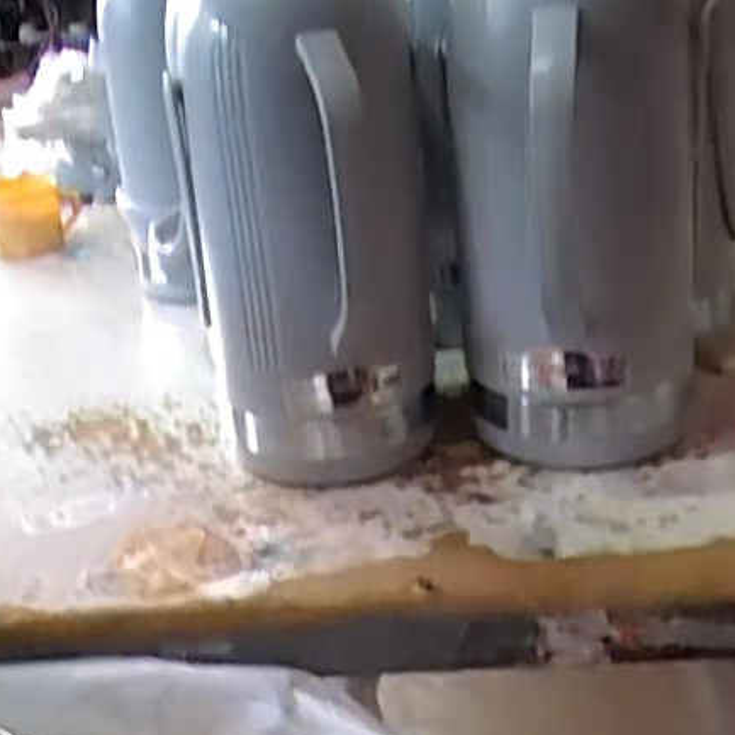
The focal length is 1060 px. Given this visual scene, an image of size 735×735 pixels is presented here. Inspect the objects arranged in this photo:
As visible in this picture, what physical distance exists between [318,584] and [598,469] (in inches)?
8.61

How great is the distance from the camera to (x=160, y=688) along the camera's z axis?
0.623m

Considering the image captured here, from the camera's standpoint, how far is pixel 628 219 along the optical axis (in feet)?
2.503

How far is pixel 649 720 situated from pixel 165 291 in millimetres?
628

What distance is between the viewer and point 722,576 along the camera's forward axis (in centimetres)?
63.0

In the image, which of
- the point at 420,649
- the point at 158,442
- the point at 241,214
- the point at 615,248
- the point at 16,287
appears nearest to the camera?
the point at 420,649

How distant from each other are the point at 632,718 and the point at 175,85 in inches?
23.78

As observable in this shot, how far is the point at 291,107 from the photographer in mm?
645

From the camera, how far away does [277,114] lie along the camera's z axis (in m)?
0.653

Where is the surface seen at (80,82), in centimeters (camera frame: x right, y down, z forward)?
(-42.8, -42.6, 156.1)

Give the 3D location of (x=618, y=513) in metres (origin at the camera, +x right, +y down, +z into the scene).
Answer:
(0.162, 0.094, 0.694)

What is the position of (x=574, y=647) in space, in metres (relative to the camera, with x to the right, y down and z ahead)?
(0.121, 0.164, 0.631)

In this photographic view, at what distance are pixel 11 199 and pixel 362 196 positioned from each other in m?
0.709

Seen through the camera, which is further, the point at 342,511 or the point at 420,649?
the point at 342,511

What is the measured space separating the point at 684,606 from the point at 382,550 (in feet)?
0.600

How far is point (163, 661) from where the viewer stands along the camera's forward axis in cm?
62.4

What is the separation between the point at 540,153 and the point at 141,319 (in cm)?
58.6

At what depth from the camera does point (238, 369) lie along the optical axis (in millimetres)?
736

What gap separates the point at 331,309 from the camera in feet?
2.291

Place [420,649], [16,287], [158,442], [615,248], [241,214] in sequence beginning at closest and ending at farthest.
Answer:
[420,649], [241,214], [615,248], [158,442], [16,287]

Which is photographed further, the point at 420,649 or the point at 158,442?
the point at 158,442

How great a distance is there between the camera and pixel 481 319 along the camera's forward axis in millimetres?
781

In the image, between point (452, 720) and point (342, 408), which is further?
point (452, 720)
